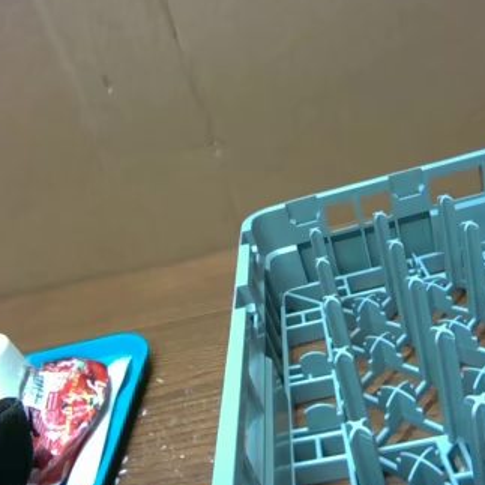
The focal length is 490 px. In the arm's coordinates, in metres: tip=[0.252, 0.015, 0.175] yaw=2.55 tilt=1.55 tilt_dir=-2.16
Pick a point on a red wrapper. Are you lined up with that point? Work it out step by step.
Red wrapper: at (65, 397)
Spot straight below the gripper: below the picture
Offset right in the picture ≈ -0.207 m
Offset up in the picture ≈ 0.226 m
Picture right, in the arm's axes = (cos(yaw), sin(yaw)) = (cos(2.55), sin(2.55)) = (-0.830, 0.558)
Picture up, in the arm's axes = (-sin(yaw), cos(yaw)) = (-0.558, -0.830)
Move = offset right · picture right + offset up · picture up = -0.207 · (-0.830, 0.558) + 0.226 · (-0.558, -0.830) = (0.046, -0.303) m
New position = tip + move = (0.252, 0.015) + (0.046, -0.303) = (0.298, -0.288) m
Distance to move = √(0.046² + (-0.303)²) = 0.306 m
Lined up (within 0.02 m)? 0.306 ≥ 0.02, so no
